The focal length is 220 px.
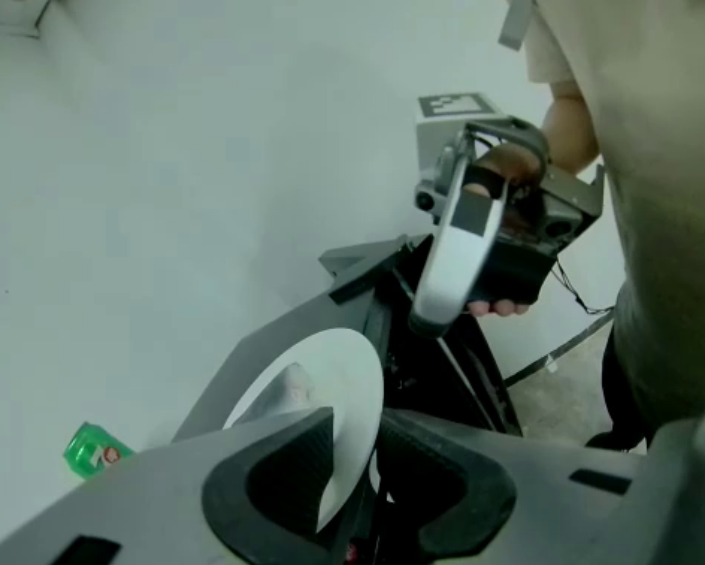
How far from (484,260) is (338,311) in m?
0.131

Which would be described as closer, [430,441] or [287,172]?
[430,441]

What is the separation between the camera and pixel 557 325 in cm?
75.6

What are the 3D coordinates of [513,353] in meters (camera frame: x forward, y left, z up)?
(0.821, -0.690, -0.291)

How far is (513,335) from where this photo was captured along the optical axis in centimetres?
78.8

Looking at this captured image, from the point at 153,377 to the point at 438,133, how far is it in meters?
0.539

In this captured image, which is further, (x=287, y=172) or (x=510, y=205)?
(x=287, y=172)

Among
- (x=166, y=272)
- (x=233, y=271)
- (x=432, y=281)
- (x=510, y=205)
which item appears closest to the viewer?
(x=432, y=281)

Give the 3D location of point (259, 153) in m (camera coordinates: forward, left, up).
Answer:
(0.497, 0.225, 0.320)

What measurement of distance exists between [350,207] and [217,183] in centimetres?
34.8

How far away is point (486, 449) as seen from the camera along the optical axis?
5.3 cm

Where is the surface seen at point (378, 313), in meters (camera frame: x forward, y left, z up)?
(0.168, -0.020, -0.023)

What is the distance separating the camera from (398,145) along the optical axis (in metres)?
0.504

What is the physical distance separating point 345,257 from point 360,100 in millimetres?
391

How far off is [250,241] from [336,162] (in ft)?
0.985

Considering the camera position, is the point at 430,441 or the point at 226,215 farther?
the point at 226,215

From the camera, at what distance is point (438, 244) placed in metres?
0.117

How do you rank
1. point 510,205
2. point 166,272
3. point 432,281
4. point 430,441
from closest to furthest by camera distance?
point 430,441 → point 432,281 → point 510,205 → point 166,272

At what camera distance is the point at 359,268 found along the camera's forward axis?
0.249 m

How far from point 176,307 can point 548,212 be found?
24.25 inches

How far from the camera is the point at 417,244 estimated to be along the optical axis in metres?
0.232

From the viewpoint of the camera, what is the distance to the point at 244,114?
45.6cm

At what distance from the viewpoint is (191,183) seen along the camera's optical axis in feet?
1.636
